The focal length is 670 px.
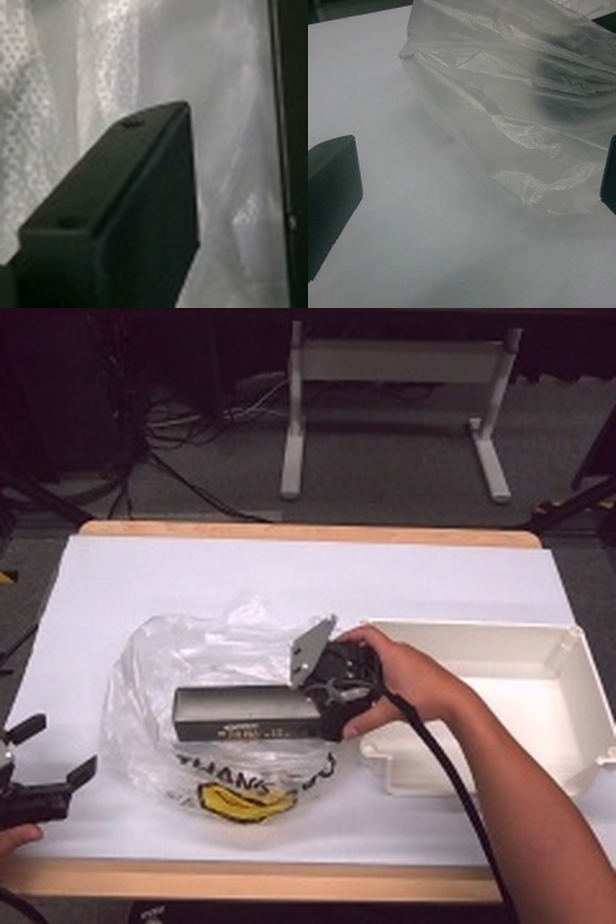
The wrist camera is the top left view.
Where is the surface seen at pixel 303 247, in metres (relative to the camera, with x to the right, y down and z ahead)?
(0.021, 0.014, 0.096)

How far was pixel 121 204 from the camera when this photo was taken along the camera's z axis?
74 millimetres

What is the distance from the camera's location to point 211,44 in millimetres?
148

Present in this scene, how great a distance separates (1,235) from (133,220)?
6.5 centimetres

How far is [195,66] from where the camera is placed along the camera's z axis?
0.148 m

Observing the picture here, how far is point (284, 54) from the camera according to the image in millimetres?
99

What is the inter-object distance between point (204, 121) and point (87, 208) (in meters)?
0.077

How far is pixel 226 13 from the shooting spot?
0.149 meters

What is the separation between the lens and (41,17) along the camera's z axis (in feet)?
0.464

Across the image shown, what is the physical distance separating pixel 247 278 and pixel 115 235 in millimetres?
78

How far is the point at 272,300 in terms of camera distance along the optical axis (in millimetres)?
143

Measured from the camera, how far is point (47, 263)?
7.0 cm

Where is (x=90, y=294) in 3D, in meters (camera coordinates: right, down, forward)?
(-0.005, 0.013, 0.070)

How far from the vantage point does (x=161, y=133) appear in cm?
8.8

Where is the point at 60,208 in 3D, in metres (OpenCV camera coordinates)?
(-0.009, 0.005, 0.073)
